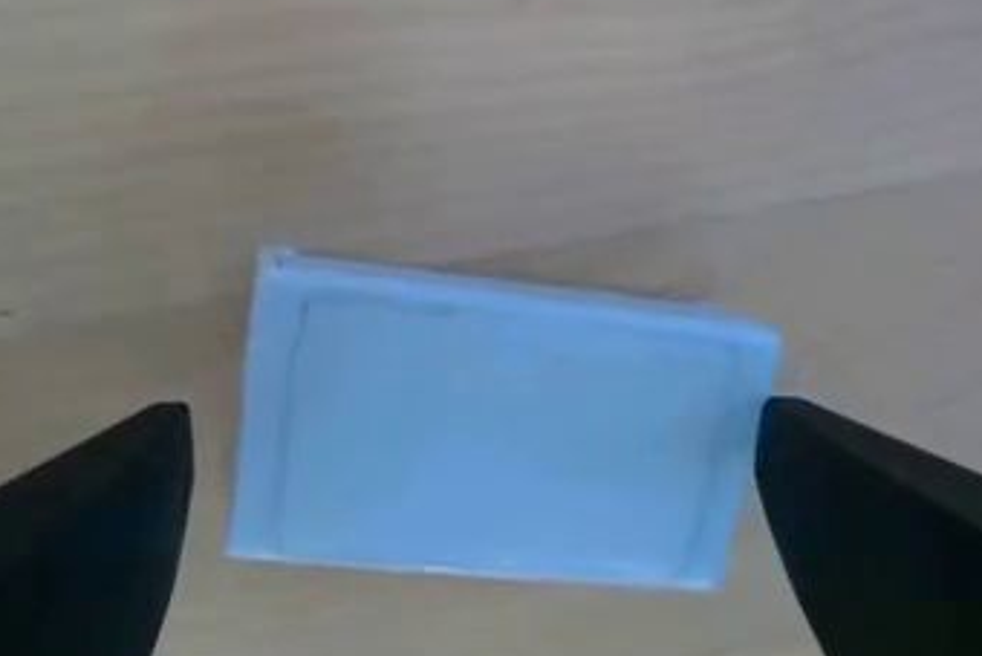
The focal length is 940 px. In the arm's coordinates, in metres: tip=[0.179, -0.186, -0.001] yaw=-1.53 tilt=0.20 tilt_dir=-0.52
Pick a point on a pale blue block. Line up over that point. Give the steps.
Pale blue block: pixel (495, 420)
Spot straight below the gripper: (486, 442)
Offset right in the picture ≈ 0.000 m
Offset up in the picture ≈ 0.003 m
Picture right, in the arm's axes = (cos(yaw), sin(yaw)) = (cos(-1.53), sin(-1.53)) = (0.041, -0.999)
Picture up, in the arm's axes = (-sin(yaw), cos(yaw)) = (0.999, 0.041)
Move = offset right × picture right + offset up × picture up = 0.000 × (0.041, -0.999) + 0.003 × (0.999, 0.041) = (0.003, 0.000) m
Target = tip + move = (0.179, -0.186) + (0.003, 0.000) = (0.182, -0.186) m
Length of the move = √(0.003² + 0.000²) = 0.003 m
Lined up before the move (within 0.02 m)? 0.003 < 0.02, so yes
